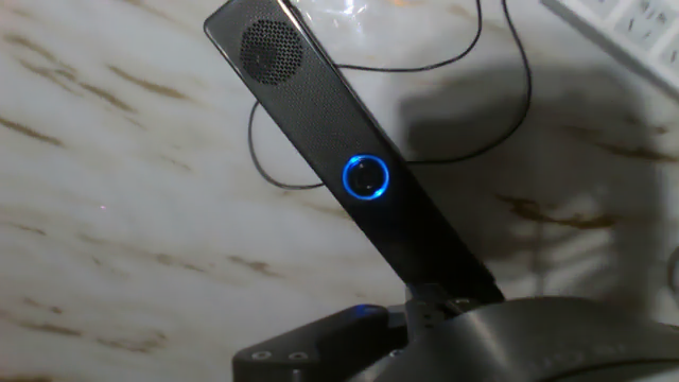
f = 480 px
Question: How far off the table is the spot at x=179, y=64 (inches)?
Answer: 0.0 inches

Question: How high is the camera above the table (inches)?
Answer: 16.2 inches

